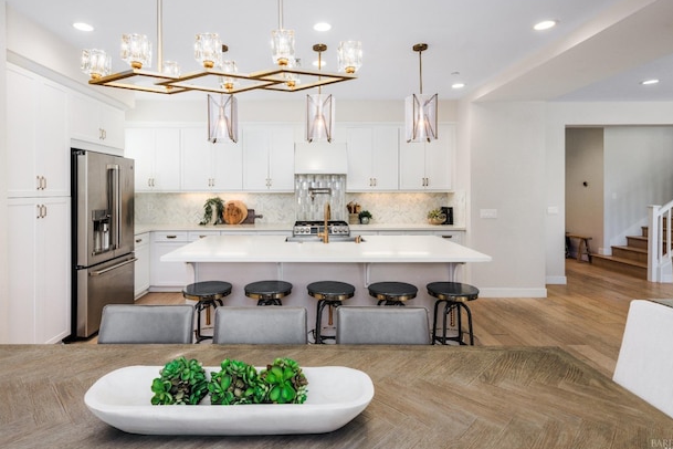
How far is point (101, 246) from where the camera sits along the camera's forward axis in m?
3.83

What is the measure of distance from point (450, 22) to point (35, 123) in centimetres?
329

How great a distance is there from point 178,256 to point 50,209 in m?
1.39

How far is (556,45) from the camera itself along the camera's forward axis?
348cm

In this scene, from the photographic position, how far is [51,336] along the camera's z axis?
3390mm

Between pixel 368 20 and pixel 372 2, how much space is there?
0.29 metres

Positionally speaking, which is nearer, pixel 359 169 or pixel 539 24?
pixel 539 24

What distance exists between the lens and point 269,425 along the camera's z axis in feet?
3.11

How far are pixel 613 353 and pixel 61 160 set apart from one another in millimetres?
4910

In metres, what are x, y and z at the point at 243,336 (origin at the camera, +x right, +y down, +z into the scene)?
(-0.38, 0.46, 1.71)

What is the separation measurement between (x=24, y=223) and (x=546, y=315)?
195 inches

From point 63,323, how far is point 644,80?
654cm

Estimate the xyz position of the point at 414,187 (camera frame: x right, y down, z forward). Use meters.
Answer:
(1.10, -0.52, 5.78)

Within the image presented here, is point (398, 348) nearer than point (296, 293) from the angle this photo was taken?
Yes

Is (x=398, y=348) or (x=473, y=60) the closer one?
(x=398, y=348)

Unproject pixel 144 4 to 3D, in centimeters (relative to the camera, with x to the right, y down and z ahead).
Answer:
(-136, -155, 291)

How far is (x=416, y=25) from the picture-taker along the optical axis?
3245 mm

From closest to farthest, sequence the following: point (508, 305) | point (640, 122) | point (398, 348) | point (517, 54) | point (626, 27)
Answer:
1. point (398, 348)
2. point (626, 27)
3. point (517, 54)
4. point (508, 305)
5. point (640, 122)

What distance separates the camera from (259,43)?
366cm

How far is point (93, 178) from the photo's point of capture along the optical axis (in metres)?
3.68

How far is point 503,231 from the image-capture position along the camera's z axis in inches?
209

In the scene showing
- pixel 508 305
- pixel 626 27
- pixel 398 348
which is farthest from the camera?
pixel 508 305

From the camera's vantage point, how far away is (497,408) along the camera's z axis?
109cm
